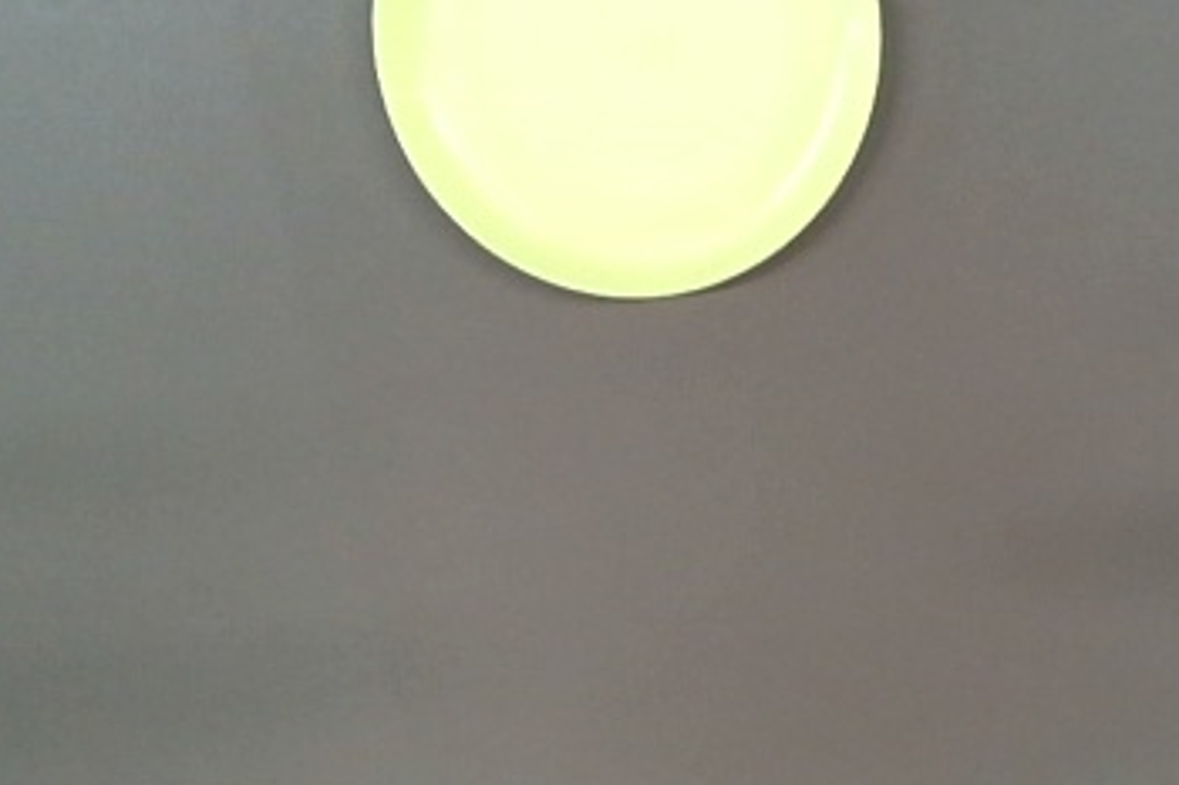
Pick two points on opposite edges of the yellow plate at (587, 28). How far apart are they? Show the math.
True span: about 18.3 cm
Edge pixels: (375, 28), (877, 28)
Span in pixels = 877 - 375 = 502 px
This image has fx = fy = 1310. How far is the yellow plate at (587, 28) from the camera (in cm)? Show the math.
Depth = focal length * true span / span in pixels = 1310 * 18.3 / 502 = 47.8 cm
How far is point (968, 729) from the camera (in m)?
0.575
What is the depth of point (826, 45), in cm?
48.0
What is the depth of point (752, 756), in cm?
58.0
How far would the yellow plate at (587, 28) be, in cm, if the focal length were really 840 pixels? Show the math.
Depth = focal length * true span / span in pixels = 840 * 18.3 / 502 = 30.6 cm
